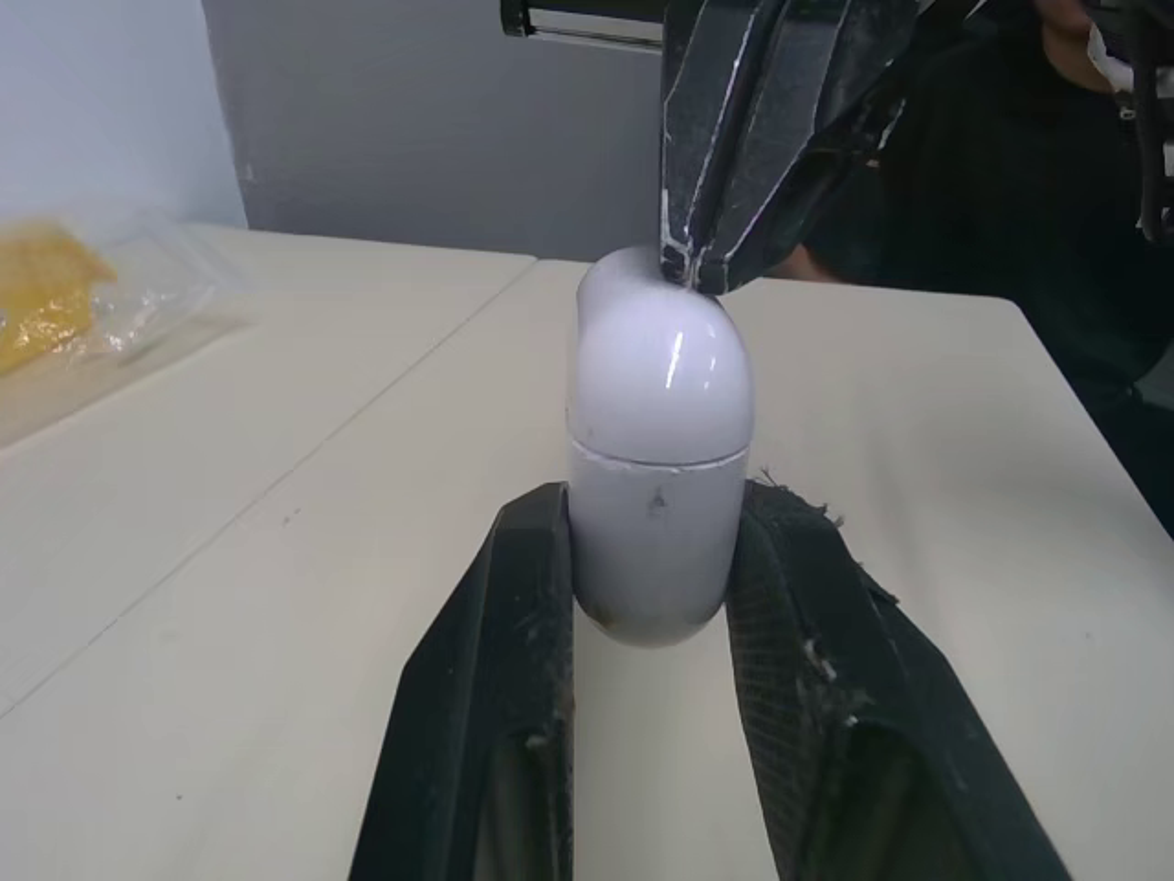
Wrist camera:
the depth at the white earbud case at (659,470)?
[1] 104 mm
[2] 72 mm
[2] 72 mm
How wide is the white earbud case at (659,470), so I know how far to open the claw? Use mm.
19 mm.
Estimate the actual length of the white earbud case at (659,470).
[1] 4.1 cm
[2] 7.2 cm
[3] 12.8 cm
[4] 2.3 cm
[1] 4.1 cm
